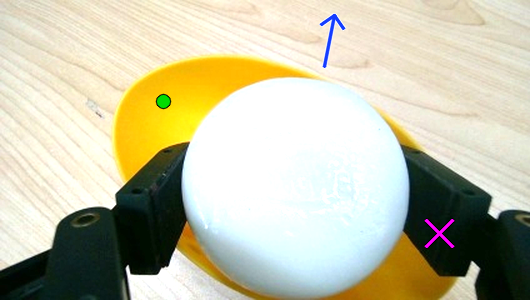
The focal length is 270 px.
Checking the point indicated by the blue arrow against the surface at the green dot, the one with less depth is the surface at the green dot.
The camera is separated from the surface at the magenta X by 0.070 m.
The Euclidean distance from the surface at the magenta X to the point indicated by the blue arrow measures 0.153 m.
